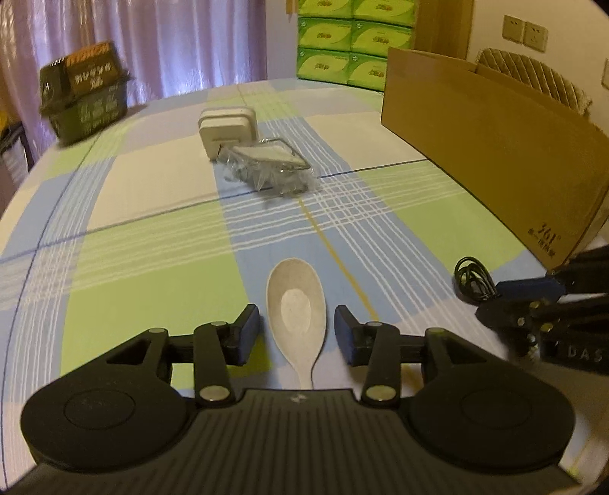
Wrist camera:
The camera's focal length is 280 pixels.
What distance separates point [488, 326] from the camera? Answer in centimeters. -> 16.1 centimeters
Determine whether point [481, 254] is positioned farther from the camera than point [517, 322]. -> yes
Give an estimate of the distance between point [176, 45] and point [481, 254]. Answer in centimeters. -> 146.4 centimeters
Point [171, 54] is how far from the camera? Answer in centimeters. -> 103.3 centimeters
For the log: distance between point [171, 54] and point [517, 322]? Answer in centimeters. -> 152.5 centimeters
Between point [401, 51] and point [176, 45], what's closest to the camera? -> point [401, 51]
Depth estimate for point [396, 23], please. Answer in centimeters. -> 42.9 centimeters
